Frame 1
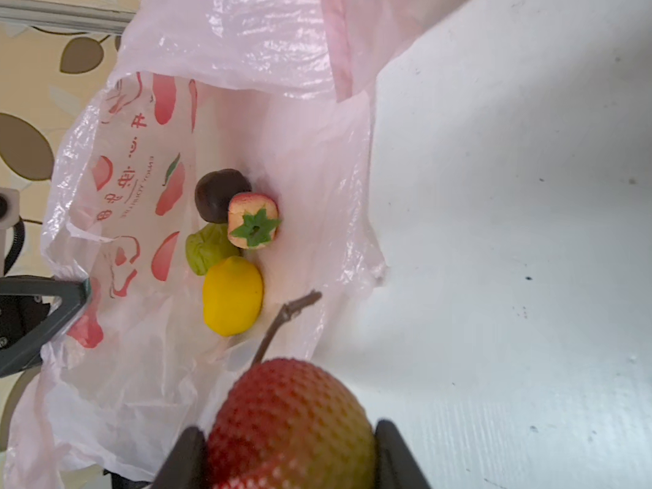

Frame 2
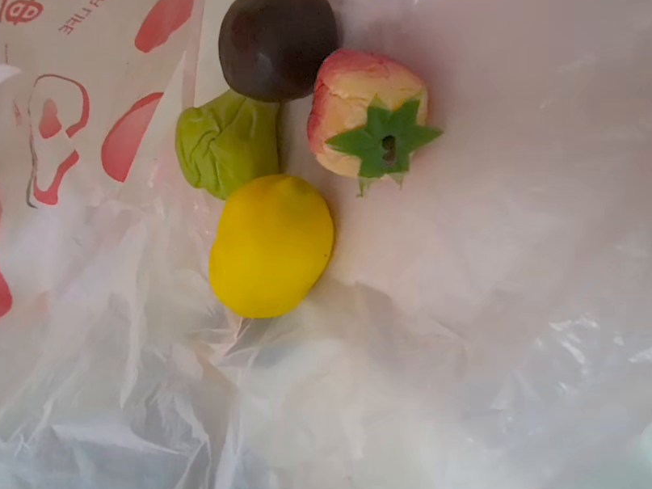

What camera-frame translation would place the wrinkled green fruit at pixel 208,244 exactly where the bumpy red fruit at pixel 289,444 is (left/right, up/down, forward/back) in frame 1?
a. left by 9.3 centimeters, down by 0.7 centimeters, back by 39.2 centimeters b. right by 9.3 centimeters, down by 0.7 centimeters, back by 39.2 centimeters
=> b. right by 9.3 centimeters, down by 0.7 centimeters, back by 39.2 centimeters
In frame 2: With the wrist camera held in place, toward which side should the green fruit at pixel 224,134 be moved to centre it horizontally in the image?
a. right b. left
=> a. right
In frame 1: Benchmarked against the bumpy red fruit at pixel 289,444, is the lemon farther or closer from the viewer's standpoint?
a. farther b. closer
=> a. farther
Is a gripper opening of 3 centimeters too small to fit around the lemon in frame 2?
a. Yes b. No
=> a. Yes
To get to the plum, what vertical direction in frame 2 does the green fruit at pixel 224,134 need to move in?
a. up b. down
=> a. up
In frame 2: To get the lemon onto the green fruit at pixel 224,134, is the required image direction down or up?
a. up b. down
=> a. up
